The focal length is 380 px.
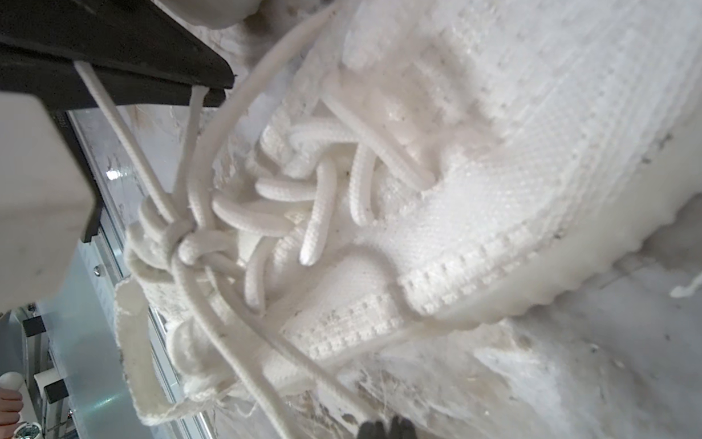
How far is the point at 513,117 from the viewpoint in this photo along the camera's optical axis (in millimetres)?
71

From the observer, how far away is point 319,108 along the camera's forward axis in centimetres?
8.9

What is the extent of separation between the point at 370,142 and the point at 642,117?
0.160 feet

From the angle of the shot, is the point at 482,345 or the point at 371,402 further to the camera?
the point at 371,402

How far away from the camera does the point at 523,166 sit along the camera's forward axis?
0.233 ft

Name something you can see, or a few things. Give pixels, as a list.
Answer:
- lace strand [311,363]

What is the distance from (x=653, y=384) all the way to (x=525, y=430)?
0.136 ft

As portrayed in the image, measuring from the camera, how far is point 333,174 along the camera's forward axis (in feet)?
0.30

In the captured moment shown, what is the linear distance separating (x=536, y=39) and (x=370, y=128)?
0.04 m

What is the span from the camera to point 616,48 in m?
0.06

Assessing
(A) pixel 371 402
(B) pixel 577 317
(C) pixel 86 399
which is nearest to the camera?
(B) pixel 577 317

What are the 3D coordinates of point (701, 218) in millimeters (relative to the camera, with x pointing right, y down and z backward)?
(78, 0, -77)

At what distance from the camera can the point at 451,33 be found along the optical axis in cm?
7.4

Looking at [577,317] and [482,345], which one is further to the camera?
[482,345]

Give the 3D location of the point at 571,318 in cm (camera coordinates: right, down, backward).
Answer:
(6.2, 2.6, -10.1)

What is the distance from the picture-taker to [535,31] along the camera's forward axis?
0.217 feet

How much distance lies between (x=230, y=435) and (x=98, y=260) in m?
0.23

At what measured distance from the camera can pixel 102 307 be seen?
0.43 metres
